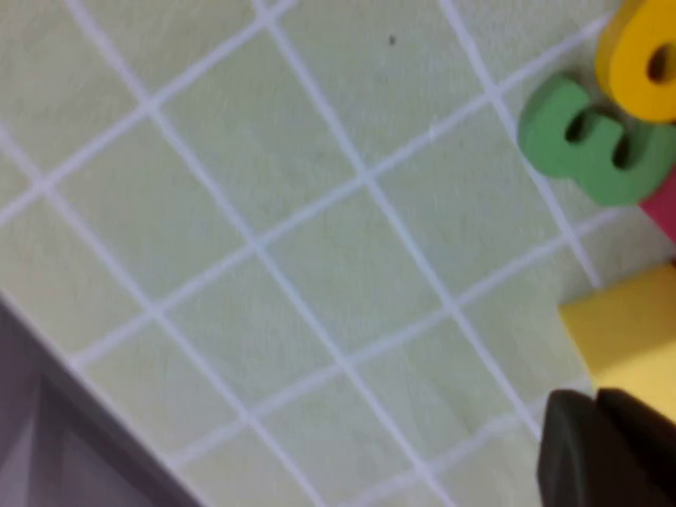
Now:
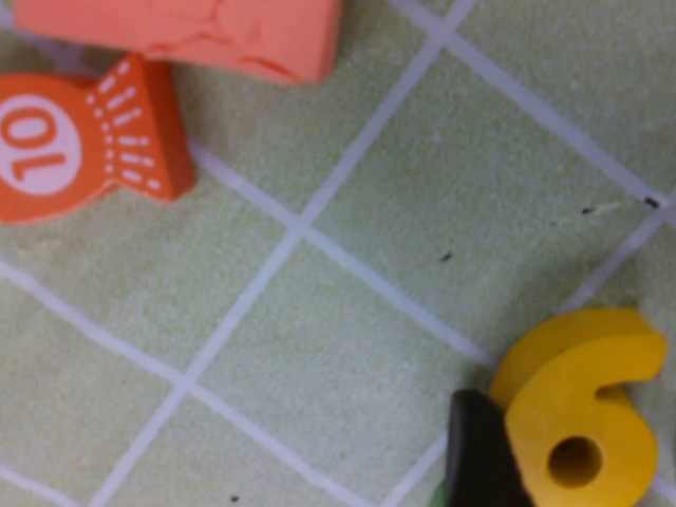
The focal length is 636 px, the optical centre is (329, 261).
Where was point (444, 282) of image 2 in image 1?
out of view
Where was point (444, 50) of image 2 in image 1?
out of view
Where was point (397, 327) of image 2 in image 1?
out of view
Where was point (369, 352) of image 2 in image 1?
out of view
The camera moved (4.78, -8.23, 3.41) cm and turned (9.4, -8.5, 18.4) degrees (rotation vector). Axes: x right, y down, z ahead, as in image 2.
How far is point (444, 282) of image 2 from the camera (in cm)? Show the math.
In image 1: out of view, so can't triangulate
Depth by eye ≈ 11.9 cm
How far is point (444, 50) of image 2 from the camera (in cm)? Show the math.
In image 1: out of view, so can't triangulate
Depth by eye ≈ 10.7 cm
